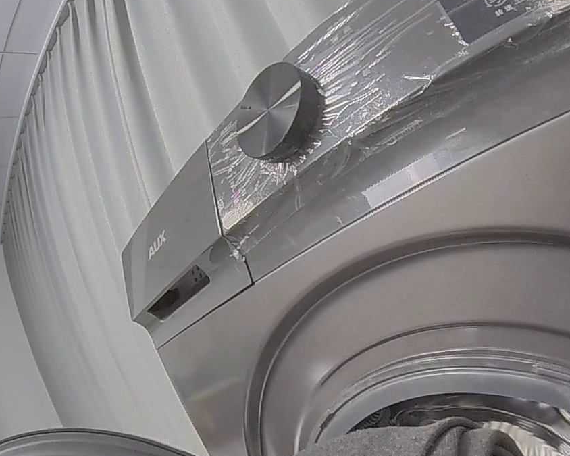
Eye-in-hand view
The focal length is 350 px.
In this picture, how far from the camera is the spot at (410, 236) (centimeters)? -> About 17.9 cm
the depth at the spot at (273, 115) (centimeters)? -> About 21.5 cm
What distance is the spot at (530, 375) from the camera at (centimeters)? -> About 14.0 cm
